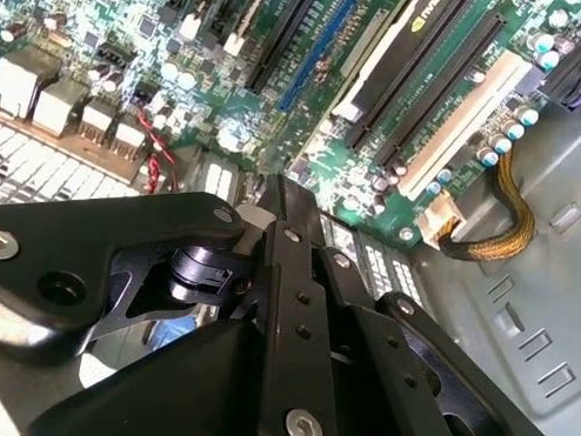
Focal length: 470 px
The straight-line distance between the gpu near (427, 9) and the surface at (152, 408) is 14.7 cm.
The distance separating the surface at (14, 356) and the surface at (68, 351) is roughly 0.7 cm.
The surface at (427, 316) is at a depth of 11.9 cm.
